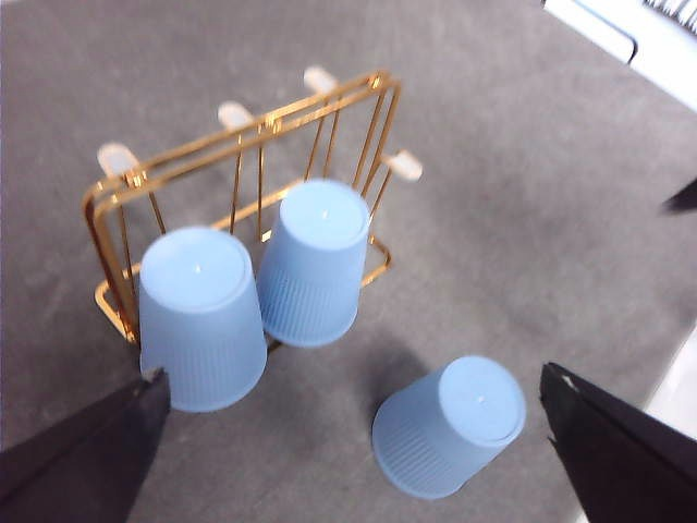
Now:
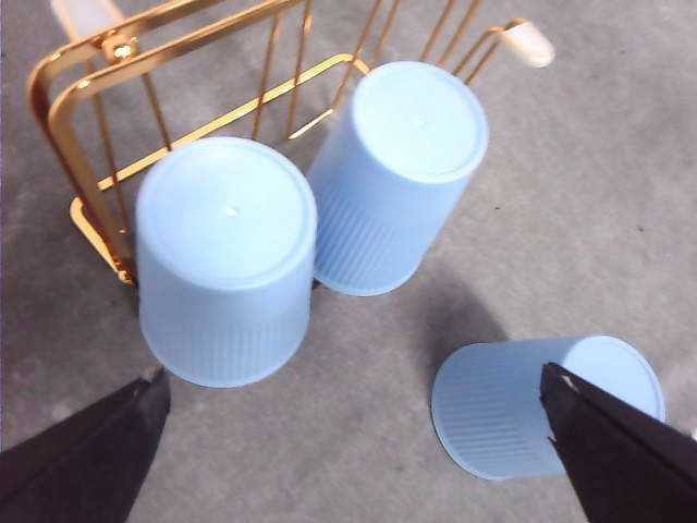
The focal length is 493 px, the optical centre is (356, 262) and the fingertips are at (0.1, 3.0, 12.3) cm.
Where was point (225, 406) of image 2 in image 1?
[203, 438]
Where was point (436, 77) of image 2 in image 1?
[334, 187]
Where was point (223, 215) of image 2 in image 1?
[193, 268]
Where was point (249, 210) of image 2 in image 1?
[209, 265]
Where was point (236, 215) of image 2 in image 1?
[200, 268]
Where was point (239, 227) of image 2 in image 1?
[202, 275]
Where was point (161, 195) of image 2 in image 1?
[154, 258]
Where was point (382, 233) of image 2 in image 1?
[309, 289]
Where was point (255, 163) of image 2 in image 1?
[214, 239]
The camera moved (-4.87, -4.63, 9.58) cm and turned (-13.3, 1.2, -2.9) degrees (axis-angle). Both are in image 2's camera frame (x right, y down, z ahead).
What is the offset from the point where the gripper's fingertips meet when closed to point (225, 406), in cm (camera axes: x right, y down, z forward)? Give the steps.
Match in image 1: (203, 438)
Lens distortion: small
Corrected for the turn = (203, 438) rotated by (13.3, -1.2, 2.9) degrees = (194, 310)
Disparity in y = 310 - 406 = -96 px
Pixels from centre = 310 - 262 = 48 px
Depth = (focal length * move down - pixels from centre * move ahead) / disparity = (493 * (-4.63) - 48 * 9.58) / (-96) = (-2282.59 - 459.84) / (-96) = -2742.43 / (-96) = 28.6 cm
Right of the camera = (x - centre x) * depth / focal length = (225 - 356) * 28.6 / 493 = -7.6 cm
Down from the camera = (y - centre y) * depth / focal length = (406 - 262) * 28.6 / 493 = 8.4 cm
Offset = (right, down, depth) - fingertips = (-7.6, 8.4, 28.6) - (0.1, 3.0, 12.3) = (-7.7, 5.4, 16.3) cm
If I closed now, would that point be between the fingertips? no
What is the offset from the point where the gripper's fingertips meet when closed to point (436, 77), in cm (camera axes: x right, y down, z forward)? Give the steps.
Match in image 1: (334, 187)
Lens distortion: small
Corrected for the turn = (334, 187) rotated by (13.3, -1.2, 2.9) degrees = (329, 62)
Disparity in x = 329 - 436 = -107 px
Pixels from centre = 329 - 356 = -27 px
Depth = (focal length * move right - pixels from centre * move ahead) / disparity = (493 * (-4.87) - (-27) * 9.58) / (-107) = (-2400.91 - (-258.66)) / (-107) = -2142.25 / (-107) = 20.0 cm
Right of the camera = (x - centre x) * depth / focal length = (436 - 356) * 20.0 / 493 = 3.2 cm
Down from the camera = (y - centre y) * depth / focal length = (77 - 262) * 20.0 / 493 = -7.5 cm
Offset = (right, down, depth) - fingertips = (3.2, -7.5, 20.0) - (0.1, 3.0, 12.3) = (3.1, -10.5, 7.7) cm
If I closed now, would that point be between the fingertips? no
